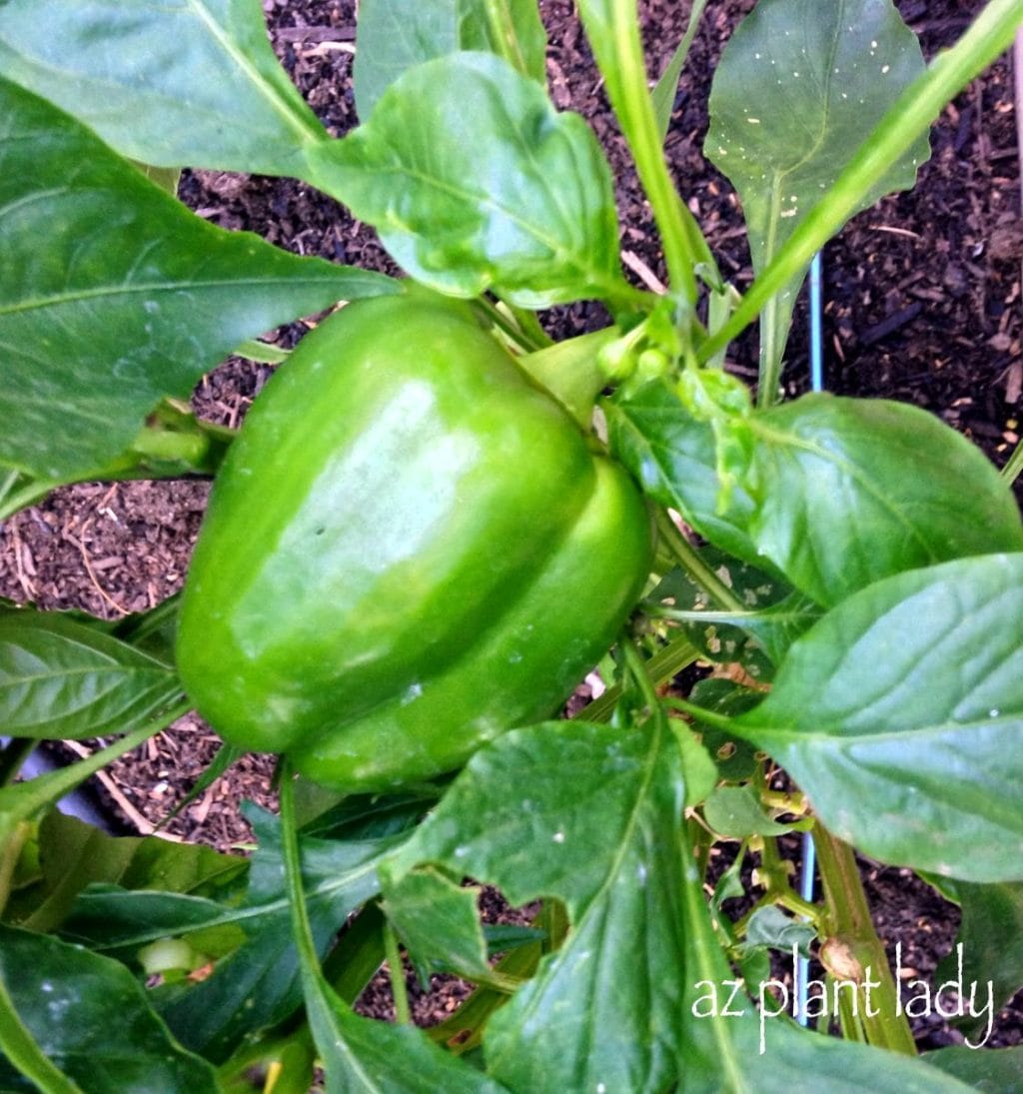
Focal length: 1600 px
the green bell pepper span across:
8.3 centimeters.
